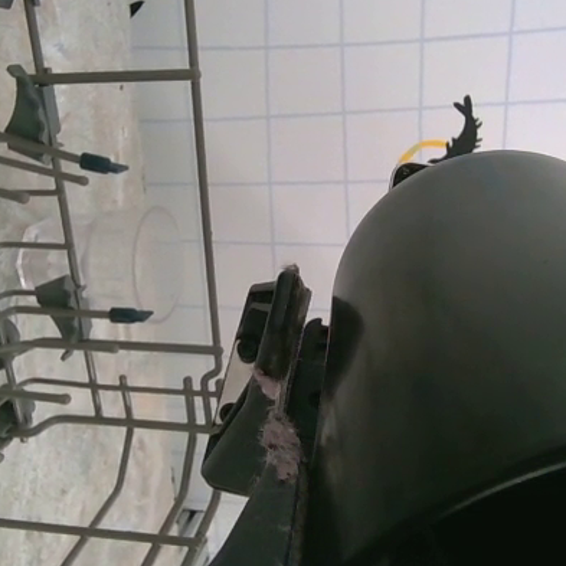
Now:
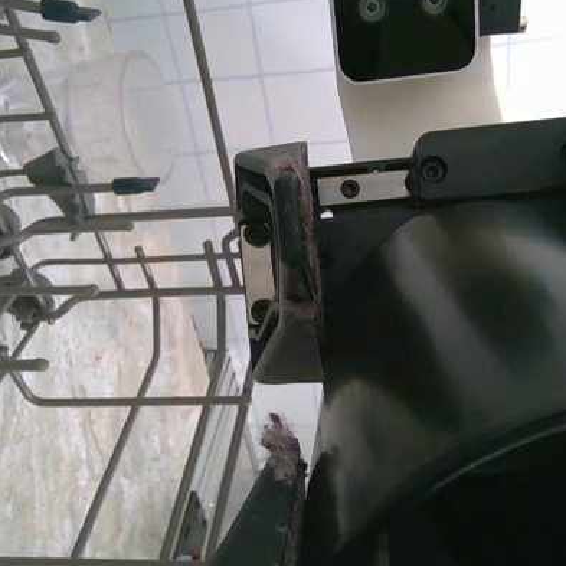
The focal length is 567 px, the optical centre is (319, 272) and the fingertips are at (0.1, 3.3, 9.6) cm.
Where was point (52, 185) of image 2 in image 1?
[56, 307]
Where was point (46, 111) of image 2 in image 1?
[66, 243]
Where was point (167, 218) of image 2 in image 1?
[154, 350]
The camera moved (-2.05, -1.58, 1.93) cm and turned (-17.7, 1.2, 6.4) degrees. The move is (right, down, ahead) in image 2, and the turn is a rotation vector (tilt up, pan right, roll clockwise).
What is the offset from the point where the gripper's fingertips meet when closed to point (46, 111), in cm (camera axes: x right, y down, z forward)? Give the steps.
Same point in image 1: (66, 243)
Lens distortion: small
With the camera's turn undone = (66, 243) rotated by (17.7, -1.2, -6.4) degrees = (24, 90)
Shift in x = 24 - 46 = -22 px
Pixels from centre = 24 - 319 = -295 px
Depth = (focal length * move right - pixels from centre * move ahead) / shift = (567 * (-2.05) - (-295) * 1.93) / (-22) = (-1162.35 - (-569.35)) / (-22) = -593 / (-22) = 27.0 cm
Right of the camera: about -13.1 cm
Down from the camera: about -7.7 cm
Offset = (right, down, depth) - fingertips = (-13.1, -7.7, 27.0) - (0.1, 3.3, 9.6) = (-13.2, -11.0, 17.4) cm
Between the fingers? no
